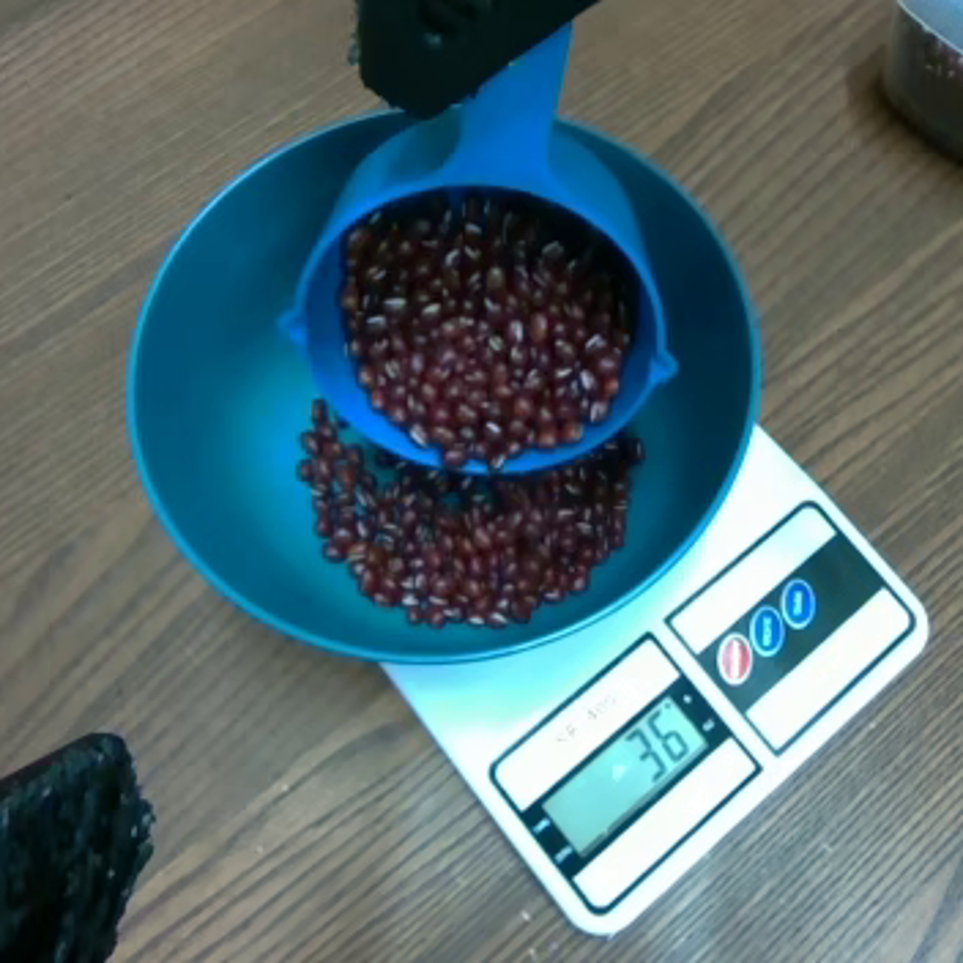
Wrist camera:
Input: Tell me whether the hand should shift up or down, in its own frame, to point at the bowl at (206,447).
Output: down
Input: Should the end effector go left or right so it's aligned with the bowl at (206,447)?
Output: left
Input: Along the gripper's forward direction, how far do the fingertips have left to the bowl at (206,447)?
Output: 16.2 cm
